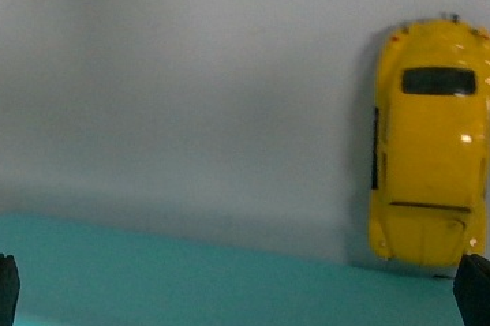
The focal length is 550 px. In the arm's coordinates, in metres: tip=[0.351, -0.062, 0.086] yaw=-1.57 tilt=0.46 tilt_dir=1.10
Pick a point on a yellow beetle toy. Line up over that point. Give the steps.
Yellow beetle toy: at (431, 143)
Where the gripper would land: (342, 89)
Offset right in the image ≈ 0.038 m
Offset up in the image ≈ -0.008 m
Image right, in the arm's axes = (cos(yaw), sin(yaw)) = (cos(-1.57), sin(-1.57)) = (0.001, -1.000)
Image up, in the arm's axes = (-sin(yaw), cos(yaw)) = (1.000, 0.001)
Move = offset right × image right + offset up × image up = 0.038 × (0.001, -1.000) + (-0.008) × (1.000, 0.001) = (-0.008, -0.038) m
New position = tip + move = (0.351, -0.062) + (-0.008, -0.038) = (0.343, -0.100) m
Length of the move = √((-0.008)² + (-0.038)²) = 0.039 m
Lined up before the move (within 0.02 m)? 0.039 ≥ 0.02, so no
